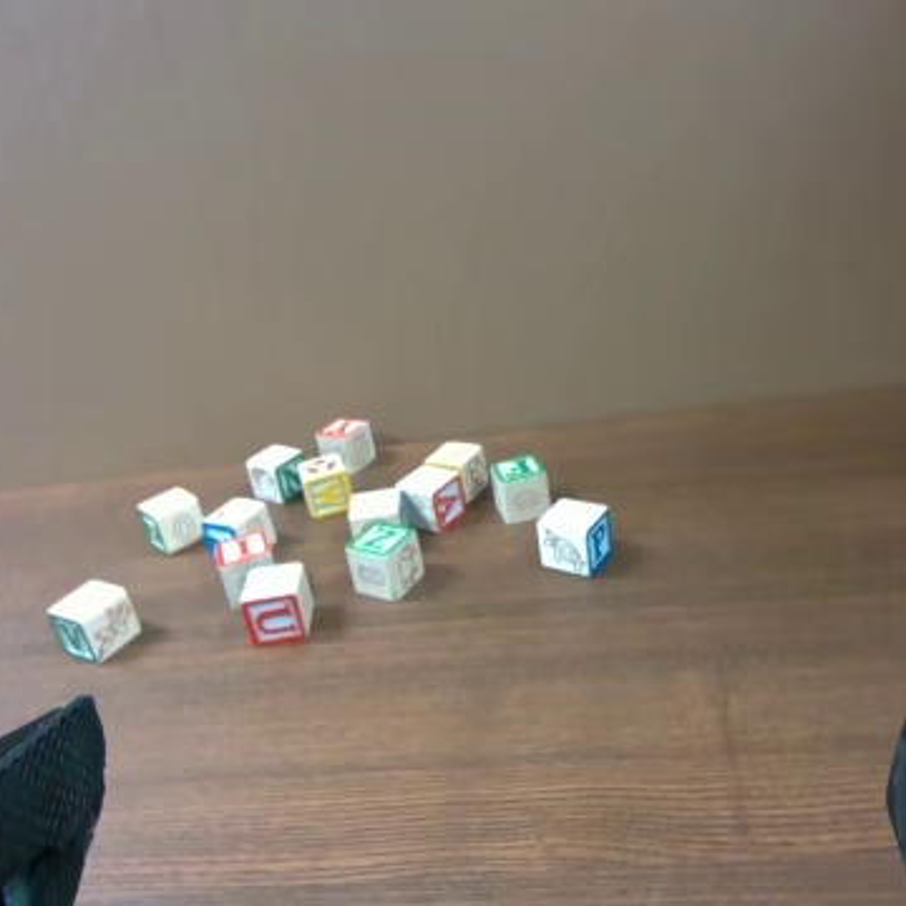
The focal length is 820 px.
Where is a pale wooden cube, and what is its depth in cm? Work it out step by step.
Position in the image: (94, 617)
Edges: (60, 643), (128, 601)
Size in the image = sqrt((128 - 60)**2 + (643 - 601)**2) = 80 px
Actual size ~ 4.2 cm
Distance from the camera = focal length * actual size / size in the image = 820 * 4.2 / 80 = 43.0 cm
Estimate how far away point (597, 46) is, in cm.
52.7
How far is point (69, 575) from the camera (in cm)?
52.9
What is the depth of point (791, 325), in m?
0.605
